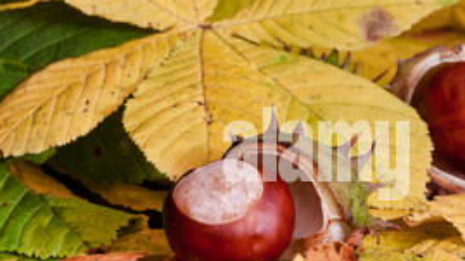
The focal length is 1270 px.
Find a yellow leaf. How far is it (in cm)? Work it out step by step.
Position in the image: (280, 83)
Endpoints: (139, 90), (426, 135)
Size in pixels = sqrt((426 - 139)^2 + (135 - 90)^2) = 291 px
Real size: about 6.9 cm
Distance = focal length * real size / size in pixels = 1270 * 6.9 / 291 = 30.1 cm
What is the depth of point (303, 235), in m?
0.309
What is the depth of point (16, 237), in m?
0.300
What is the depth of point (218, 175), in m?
0.285
